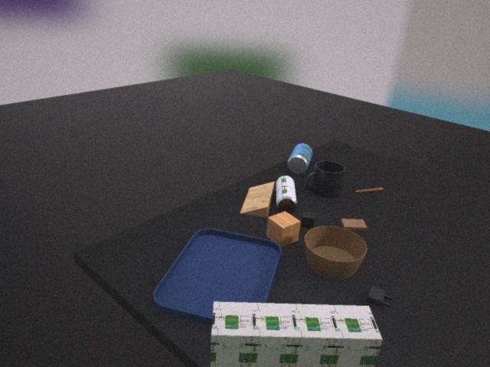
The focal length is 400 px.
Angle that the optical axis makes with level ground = 27 degrees
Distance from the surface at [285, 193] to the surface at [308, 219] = 104 mm
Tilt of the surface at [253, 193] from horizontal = 24 degrees
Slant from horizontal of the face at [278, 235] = 89 degrees
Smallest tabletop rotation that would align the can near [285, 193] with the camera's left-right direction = 87 degrees
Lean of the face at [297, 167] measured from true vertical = 0 degrees
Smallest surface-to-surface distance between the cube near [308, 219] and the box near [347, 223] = 75 mm
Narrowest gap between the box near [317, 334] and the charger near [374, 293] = 101 mm
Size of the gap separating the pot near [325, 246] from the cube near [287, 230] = 38 mm
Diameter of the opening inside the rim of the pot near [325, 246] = 130 mm
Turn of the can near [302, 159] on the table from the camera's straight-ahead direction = 14 degrees
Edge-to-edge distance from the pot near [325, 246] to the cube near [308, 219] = 73 mm
